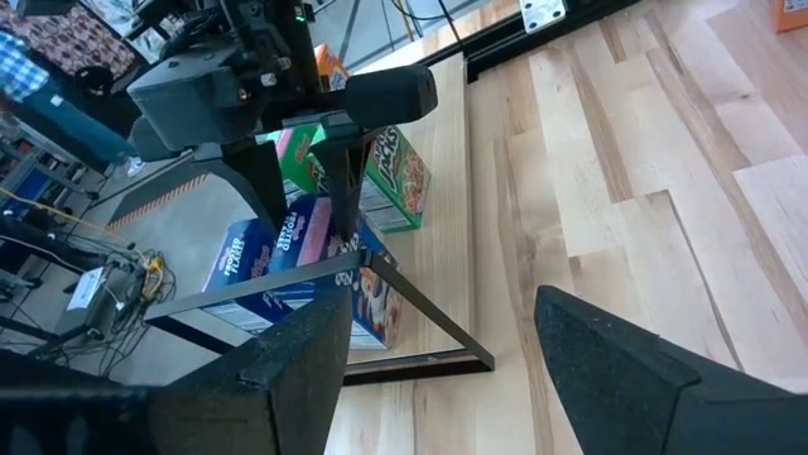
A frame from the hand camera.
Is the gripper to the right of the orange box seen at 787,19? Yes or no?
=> No.
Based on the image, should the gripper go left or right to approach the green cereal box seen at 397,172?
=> Left.
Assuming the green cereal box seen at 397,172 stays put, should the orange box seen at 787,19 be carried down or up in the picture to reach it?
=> Down.
